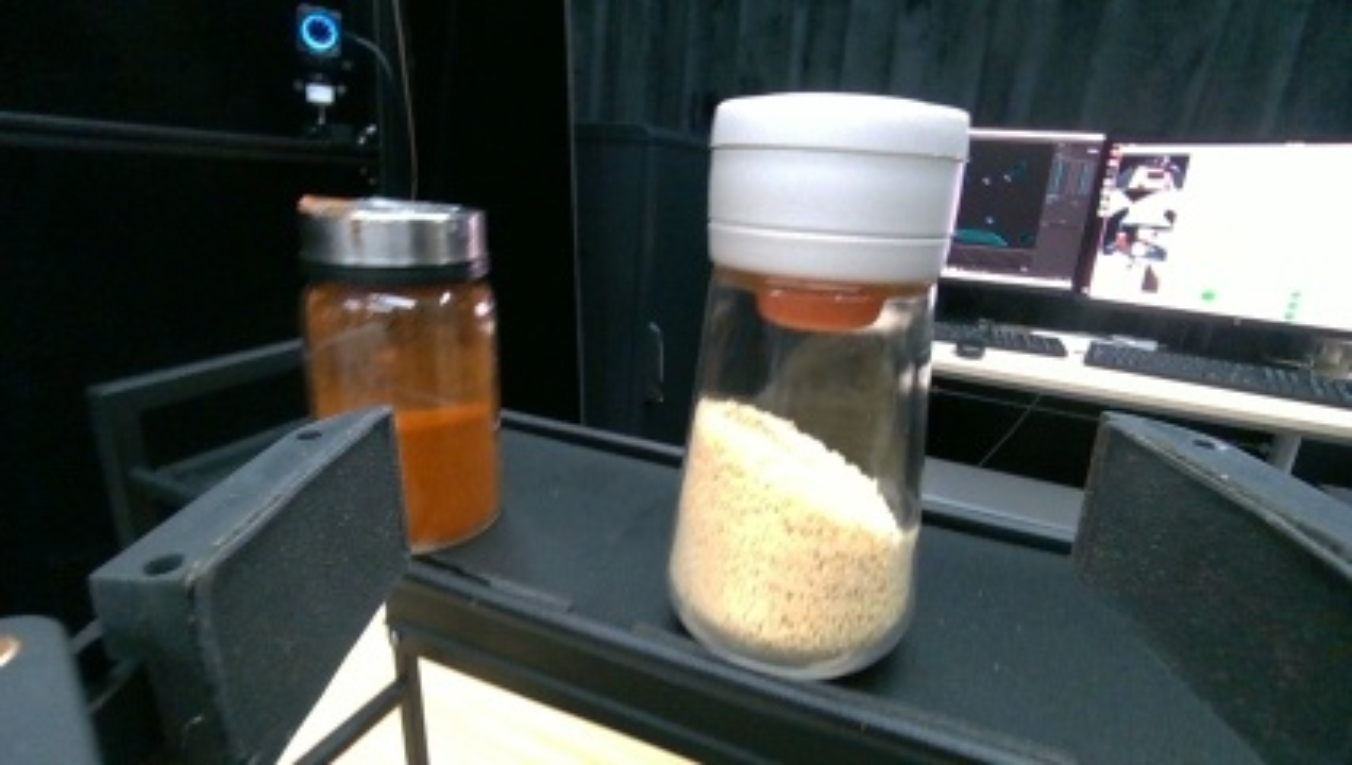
How long is the metal lid near x=374, y=231, as best you can tell, in cm?
5.3

How broad is the metal lid near x=374, y=231, in cm?
1.9

distance camera the orange jar near x=400, y=313
Give it in cm.
20.8

